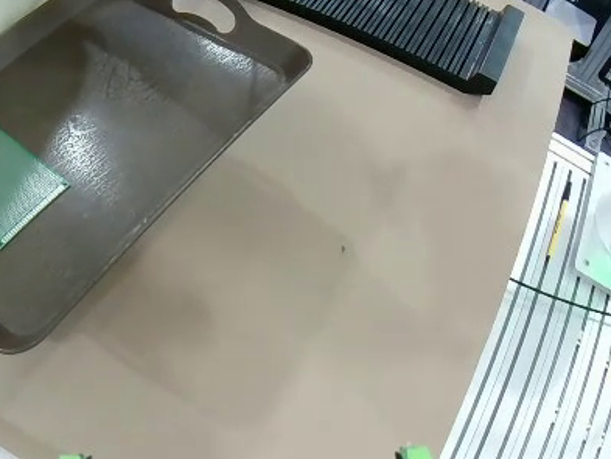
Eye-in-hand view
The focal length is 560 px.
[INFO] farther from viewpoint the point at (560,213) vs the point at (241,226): the point at (560,213)
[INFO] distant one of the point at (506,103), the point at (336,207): the point at (506,103)
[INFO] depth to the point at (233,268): 58.4 centimetres
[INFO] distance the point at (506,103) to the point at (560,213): 22.2 centimetres
